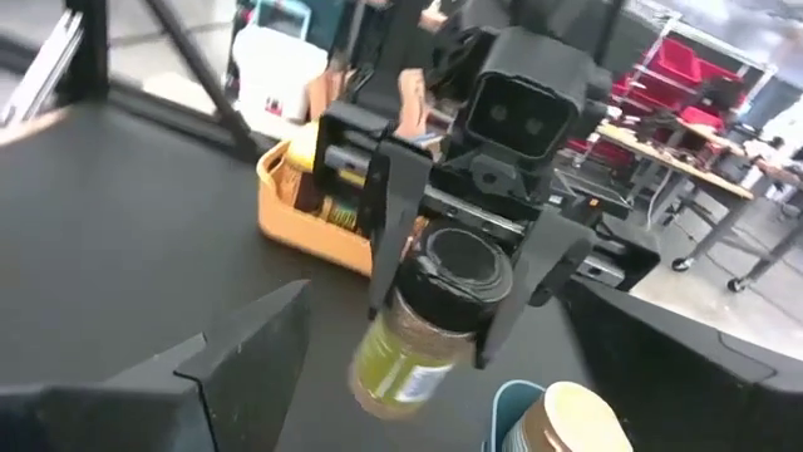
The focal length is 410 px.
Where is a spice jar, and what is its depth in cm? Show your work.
Position in the image: (456, 271)
Opposite edges: (390, 300), (467, 351)
Size in the image = sqrt((467 - 390)^2 + (351 - 300)^2) = 92 px
Real size: about 3.7 cm
Depth = focal length * real size / size in the image = 410 * 3.7 / 92 = 16.5 cm
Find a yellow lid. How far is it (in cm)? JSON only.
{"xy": [581, 414], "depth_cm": 25.3}
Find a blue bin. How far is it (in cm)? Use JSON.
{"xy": [520, 393], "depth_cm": 30.1}
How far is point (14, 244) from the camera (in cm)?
33.6
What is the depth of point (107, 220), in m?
0.39
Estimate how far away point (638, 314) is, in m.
0.09
